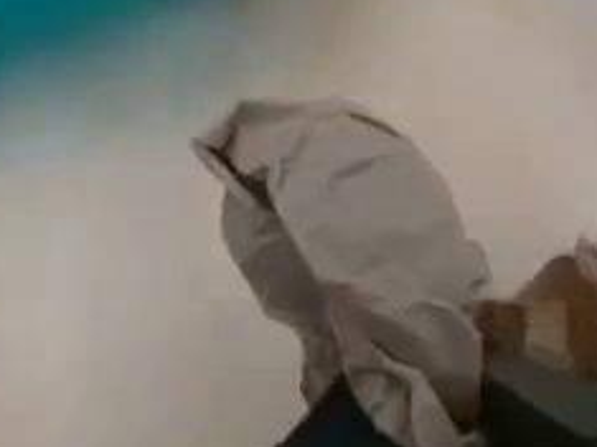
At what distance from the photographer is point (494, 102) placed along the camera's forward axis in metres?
0.13

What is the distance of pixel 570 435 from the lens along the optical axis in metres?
0.06

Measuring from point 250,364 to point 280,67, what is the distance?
0.169 feet

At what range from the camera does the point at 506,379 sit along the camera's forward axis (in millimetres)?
84

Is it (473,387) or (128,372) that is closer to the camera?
(473,387)

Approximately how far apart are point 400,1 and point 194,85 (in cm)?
3.9

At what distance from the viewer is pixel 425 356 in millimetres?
88

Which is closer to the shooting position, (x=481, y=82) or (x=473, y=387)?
(x=473, y=387)

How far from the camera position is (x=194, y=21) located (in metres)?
0.15

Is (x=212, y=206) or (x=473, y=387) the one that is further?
(x=212, y=206)

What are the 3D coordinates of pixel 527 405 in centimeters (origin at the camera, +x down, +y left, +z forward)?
(1.7, -2.1, 7.4)

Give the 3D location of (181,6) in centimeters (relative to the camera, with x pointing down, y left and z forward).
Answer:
(-3.9, 2.1, 15.0)

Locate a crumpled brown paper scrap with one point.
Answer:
(369,255)

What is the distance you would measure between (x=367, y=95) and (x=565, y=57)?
0.109 ft

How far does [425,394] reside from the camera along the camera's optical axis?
0.283 feet

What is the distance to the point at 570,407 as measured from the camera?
72 mm

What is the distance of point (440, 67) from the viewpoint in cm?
13.8

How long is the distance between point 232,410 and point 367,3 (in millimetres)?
73
